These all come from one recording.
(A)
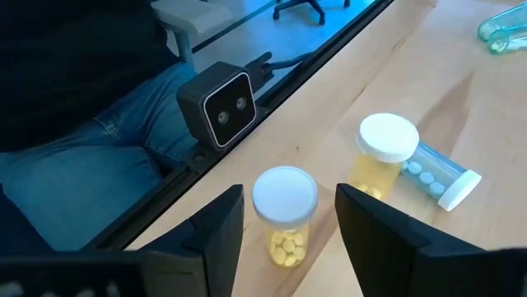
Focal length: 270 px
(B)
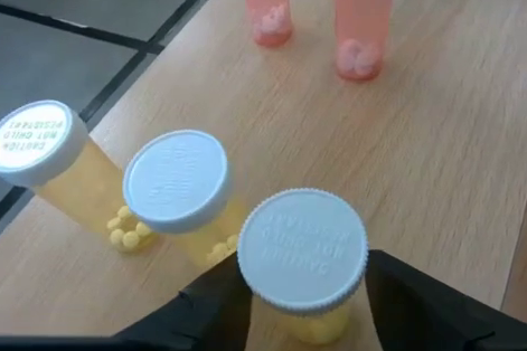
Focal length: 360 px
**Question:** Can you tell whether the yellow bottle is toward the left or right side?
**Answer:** left

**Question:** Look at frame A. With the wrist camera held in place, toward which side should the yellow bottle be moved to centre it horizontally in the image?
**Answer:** left

